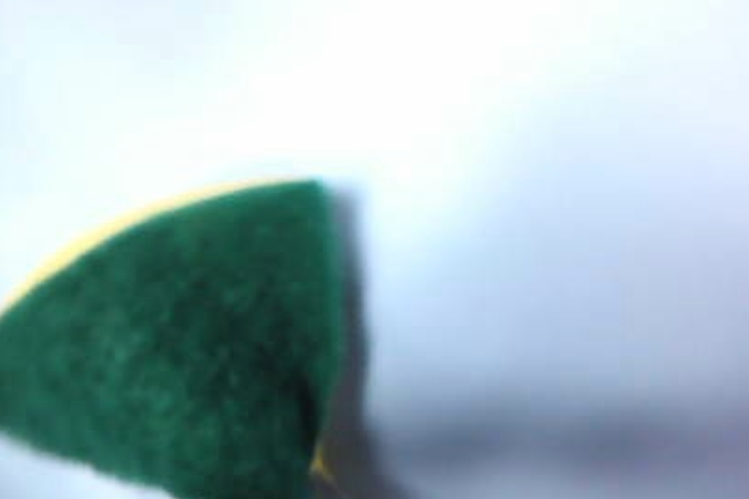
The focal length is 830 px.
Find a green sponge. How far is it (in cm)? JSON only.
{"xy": [171, 360], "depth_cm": 13.1}
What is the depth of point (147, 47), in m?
0.157
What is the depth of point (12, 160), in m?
0.167
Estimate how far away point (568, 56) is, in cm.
14.4
